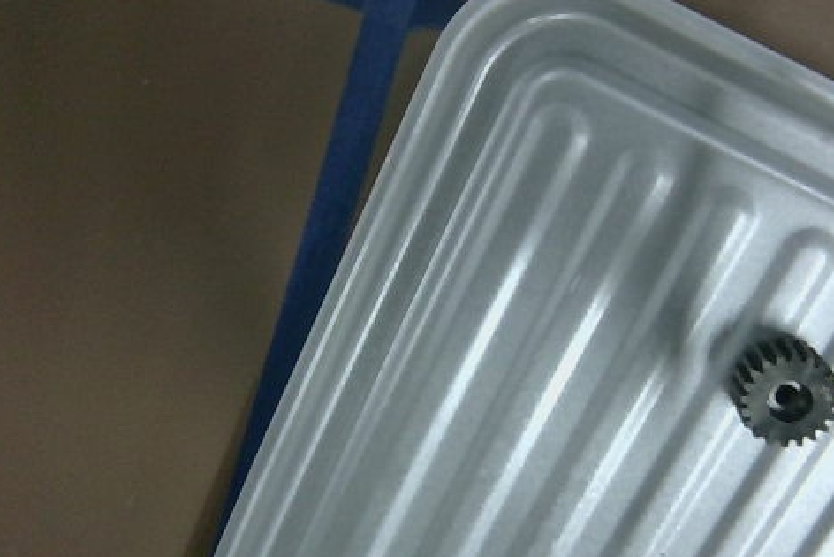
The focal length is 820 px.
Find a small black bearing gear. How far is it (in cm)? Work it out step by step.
Pixel: (785, 386)
Opposite edges: (765, 340), (804, 437)
Apparent size = √((804 − 765)² + (437 − 340)²) = 105 px
Actual size ≈ 2.2 cm
Depth = focal length × actual size ÷ apparent size = 820 × 2.2 ÷ 105 = 17.2 cm
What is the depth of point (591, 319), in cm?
18.4
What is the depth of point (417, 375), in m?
0.19
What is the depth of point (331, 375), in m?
0.19
